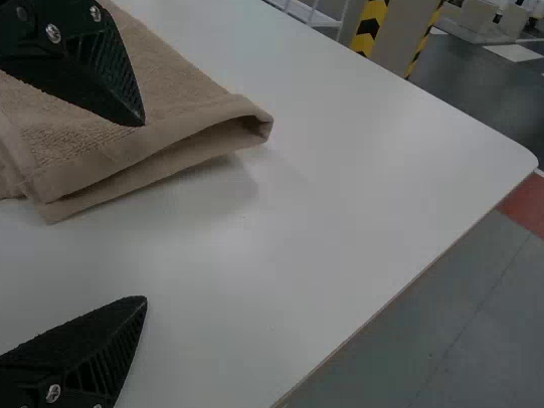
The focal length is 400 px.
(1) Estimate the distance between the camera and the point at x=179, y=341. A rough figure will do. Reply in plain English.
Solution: The z-distance from the camera to the point at x=179, y=341 is 18 cm.
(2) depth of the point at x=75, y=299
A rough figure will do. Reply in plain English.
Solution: The estimated depth of the point at x=75, y=299 from the camera is 18 cm.
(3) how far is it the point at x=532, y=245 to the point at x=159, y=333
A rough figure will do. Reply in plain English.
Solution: A string stretched from the point at x=532, y=245 to the point at x=159, y=333 would measure 215 cm.
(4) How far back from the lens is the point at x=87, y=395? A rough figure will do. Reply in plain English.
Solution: By my estimate, the point at x=87, y=395 is 13 cm from the camera.
